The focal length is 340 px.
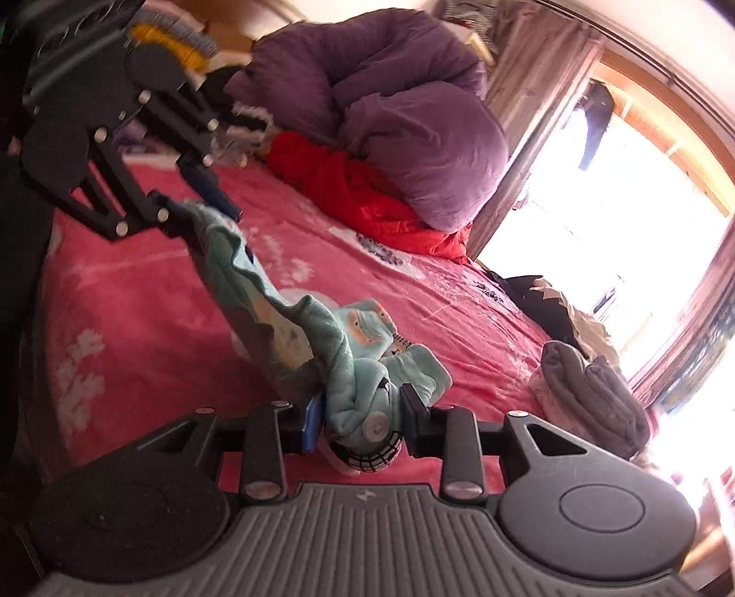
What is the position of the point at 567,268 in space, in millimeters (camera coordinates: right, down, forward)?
(2098, -421, 3046)

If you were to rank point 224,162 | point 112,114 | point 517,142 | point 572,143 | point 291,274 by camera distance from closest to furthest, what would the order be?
1. point 112,114
2. point 291,274
3. point 224,162
4. point 517,142
5. point 572,143

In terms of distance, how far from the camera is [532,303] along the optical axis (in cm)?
106.7

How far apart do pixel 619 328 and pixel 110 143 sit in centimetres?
383.7

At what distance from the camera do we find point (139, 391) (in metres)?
0.226

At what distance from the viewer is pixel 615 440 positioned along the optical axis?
0.397m

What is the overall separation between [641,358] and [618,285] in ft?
4.490

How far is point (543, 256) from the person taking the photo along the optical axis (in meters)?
3.147

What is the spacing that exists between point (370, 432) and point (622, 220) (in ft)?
12.285

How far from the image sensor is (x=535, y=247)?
3.168 m

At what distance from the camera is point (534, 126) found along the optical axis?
1.817m

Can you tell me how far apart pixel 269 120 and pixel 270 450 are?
745 mm

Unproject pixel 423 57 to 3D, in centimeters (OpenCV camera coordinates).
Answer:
(15.7, -65.9, 70.5)

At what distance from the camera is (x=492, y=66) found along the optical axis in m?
1.827

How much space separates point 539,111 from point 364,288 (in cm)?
209.1

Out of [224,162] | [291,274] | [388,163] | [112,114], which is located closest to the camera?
[112,114]

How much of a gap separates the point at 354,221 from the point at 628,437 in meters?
0.696

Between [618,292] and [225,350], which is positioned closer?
[225,350]

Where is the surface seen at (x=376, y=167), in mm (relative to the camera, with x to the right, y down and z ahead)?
(33, -343, 776)

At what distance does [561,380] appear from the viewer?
525mm

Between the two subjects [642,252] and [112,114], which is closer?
[112,114]

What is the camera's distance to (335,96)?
2.790 feet

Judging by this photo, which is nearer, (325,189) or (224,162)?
(224,162)
